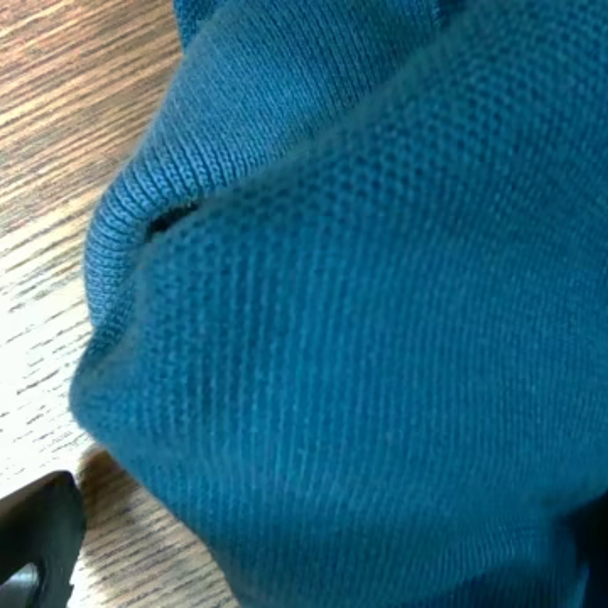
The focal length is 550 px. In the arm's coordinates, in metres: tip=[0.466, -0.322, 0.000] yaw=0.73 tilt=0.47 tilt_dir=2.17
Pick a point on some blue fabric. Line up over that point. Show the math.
Blue fabric: pixel (512, 286)
Spot straight below the gripper: (344, 499)
Error right in the picture ~ 0.021 m
Error up in the picture ~ 0.036 m
Picture right, in the arm's axes = (cos(yaw), sin(yaw)) = (cos(0.73), sin(0.73)) = (0.745, 0.667)
Picture up, in the arm's axes = (-sin(yaw), cos(yaw)) = (-0.667, 0.745)
Move = error right * picture right + error up * picture up = 0.021 * (0.745, 0.667) + 0.036 * (-0.667, 0.745) = (-0.008, 0.041) m
New position = tip + move = (0.466, -0.322) + (-0.008, 0.041) = (0.458, -0.281) m
Distance to move = sqrt((-0.008)**2 + 0.041**2) = 0.042 m
Already lined up (within 0.02 m)? 0.042 >= 0.02, so no
